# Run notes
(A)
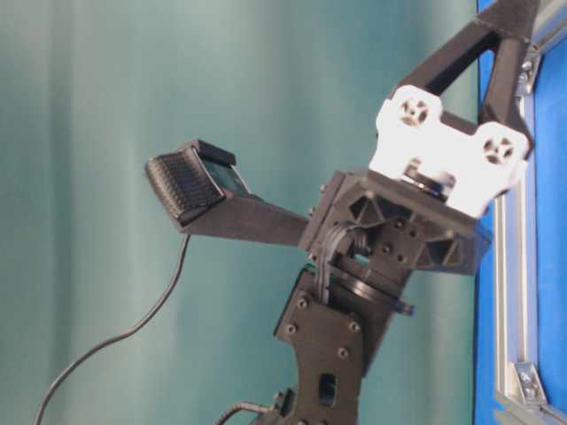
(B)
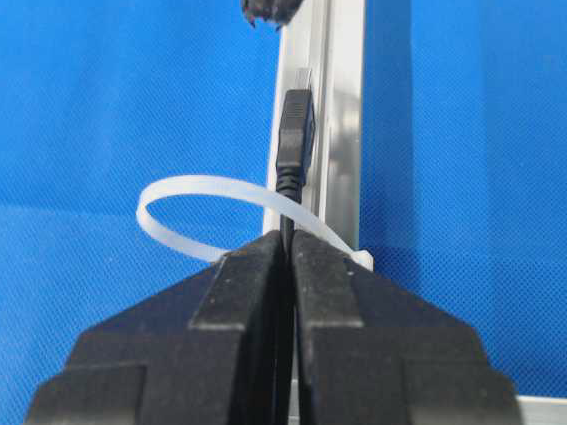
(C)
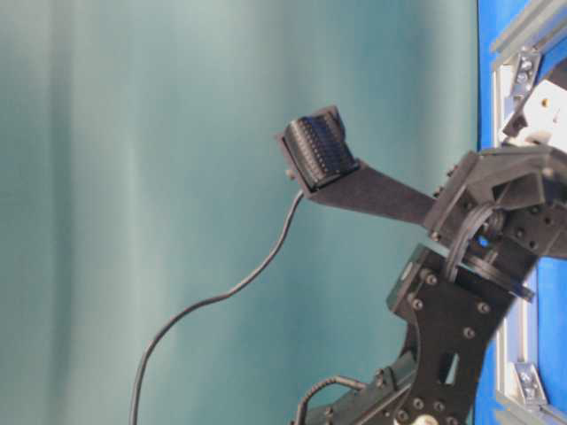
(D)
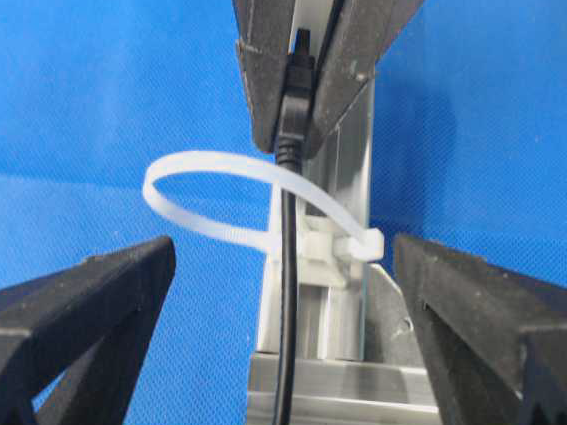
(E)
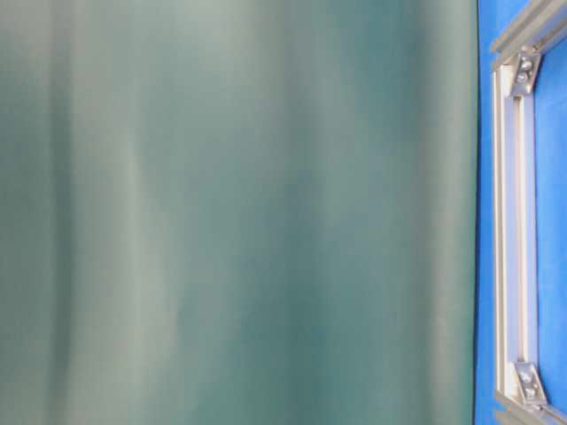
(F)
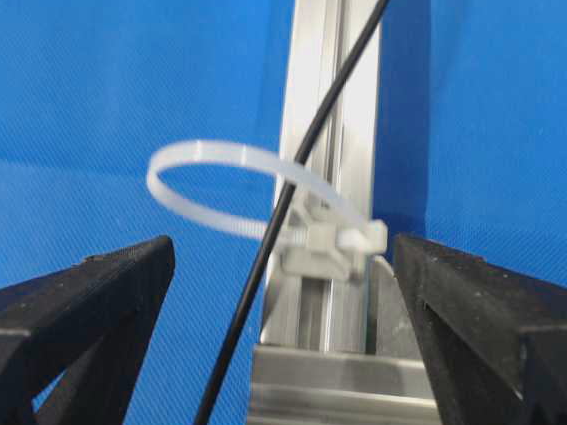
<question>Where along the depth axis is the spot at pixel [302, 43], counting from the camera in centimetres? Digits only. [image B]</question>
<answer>23.6</answer>
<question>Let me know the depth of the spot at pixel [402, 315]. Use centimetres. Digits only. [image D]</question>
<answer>18.1</answer>
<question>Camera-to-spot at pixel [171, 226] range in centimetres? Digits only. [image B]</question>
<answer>22.5</answer>
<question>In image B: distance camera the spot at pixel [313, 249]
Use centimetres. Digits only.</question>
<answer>13.0</answer>
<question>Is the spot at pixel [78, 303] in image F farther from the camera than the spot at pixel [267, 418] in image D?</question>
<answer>Nope.</answer>
